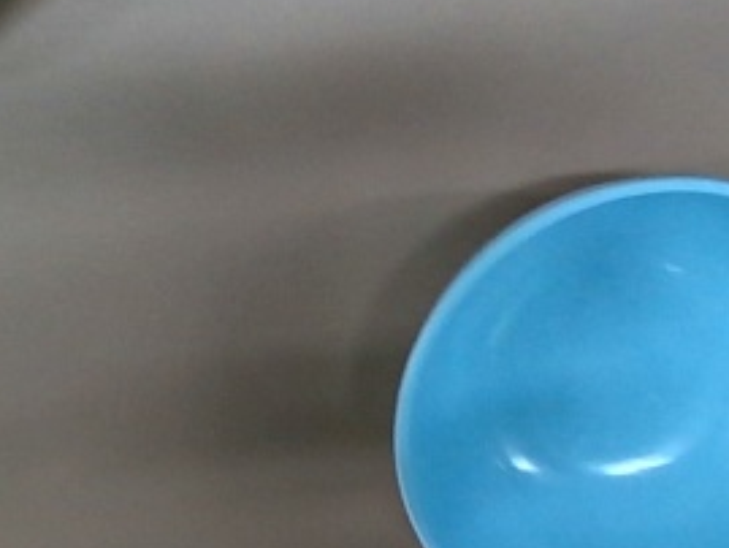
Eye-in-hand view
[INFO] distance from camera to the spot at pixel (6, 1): 11.0 inches
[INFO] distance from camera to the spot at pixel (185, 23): 11.1 inches
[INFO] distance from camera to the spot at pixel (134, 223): 11.7 inches
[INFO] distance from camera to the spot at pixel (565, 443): 12.1 inches
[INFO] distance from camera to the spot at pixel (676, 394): 11.9 inches
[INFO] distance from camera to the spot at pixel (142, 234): 11.7 inches
